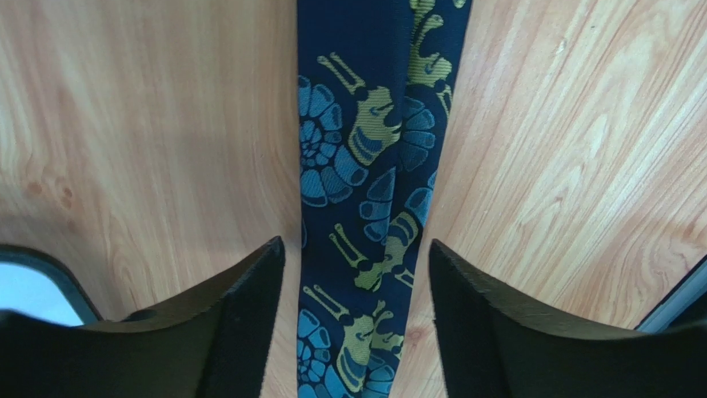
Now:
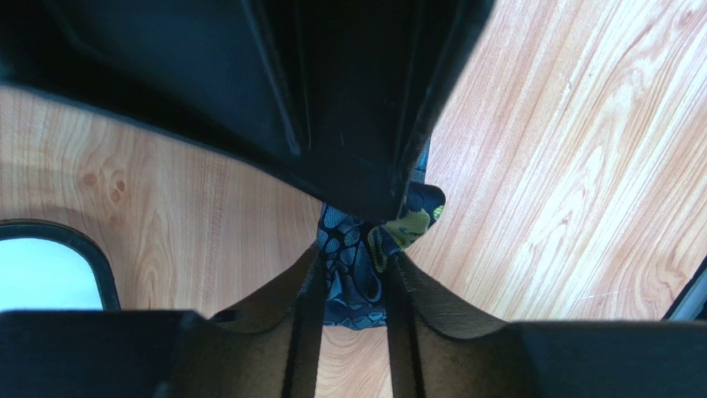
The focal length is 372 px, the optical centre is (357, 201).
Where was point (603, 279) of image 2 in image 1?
[605, 254]
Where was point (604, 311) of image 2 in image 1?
[606, 283]
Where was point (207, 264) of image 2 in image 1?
[176, 258]
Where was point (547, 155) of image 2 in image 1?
[536, 128]
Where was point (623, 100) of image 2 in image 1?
[638, 55]
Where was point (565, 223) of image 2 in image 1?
[559, 200]
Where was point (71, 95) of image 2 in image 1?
moved
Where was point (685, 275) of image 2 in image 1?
[705, 246]
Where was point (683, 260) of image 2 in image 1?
[705, 231]
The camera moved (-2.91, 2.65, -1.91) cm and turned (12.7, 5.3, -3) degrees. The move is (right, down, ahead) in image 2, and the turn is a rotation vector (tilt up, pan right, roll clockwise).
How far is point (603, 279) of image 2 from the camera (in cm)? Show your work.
Match in image 1: (605, 254)
Lens distortion: small
With the camera's turn undone = (605, 254) rotated by (-12.7, -5.3, 3) degrees = (566, 349)
Shift in y = 349 - 279 = 70 px
Pixels from centre = 349 - 201 = 148 px
Depth = (focal length × move down - pixels from centre × move ahead) / shift = (372 × 2.65 - 148 × (-1.91)) / 70 = (985.8 - (-282.68)) / 70 = 1268.48 / 70 = 18.1 cm
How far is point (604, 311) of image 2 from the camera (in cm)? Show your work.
Match in image 1: (606, 283)
Lens distortion: small
With the camera's turn undone = (606, 283) rotated by (-12.7, -5.3, 3) degrees = (569, 381)
Shift in y = 381 - 311 = 70 px
Pixels from centre = 381 - 201 = 180 px
Depth = (focal length × move down - pixels from centre × move ahead) / shift = (372 × 2.65 - 180 × (-1.91)) / 70 = (985.8 - (-343.8)) / 70 = 1329.6 / 70 = 19.0 cm
